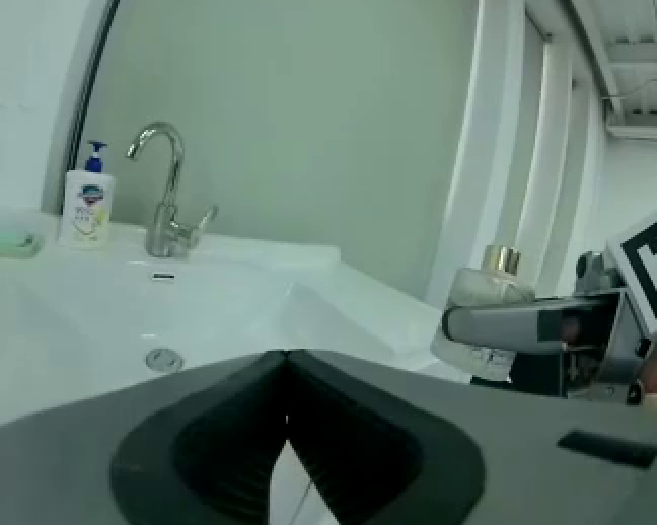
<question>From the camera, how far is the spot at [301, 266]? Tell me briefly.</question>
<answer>Close to 33.0 inches.</answer>
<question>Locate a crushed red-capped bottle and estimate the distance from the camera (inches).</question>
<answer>I'd need a view that shows the crushed red-capped bottle, and this one doesn't.</answer>
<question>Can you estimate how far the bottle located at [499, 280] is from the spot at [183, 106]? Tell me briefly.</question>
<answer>Just about 31.8 inches.</answer>
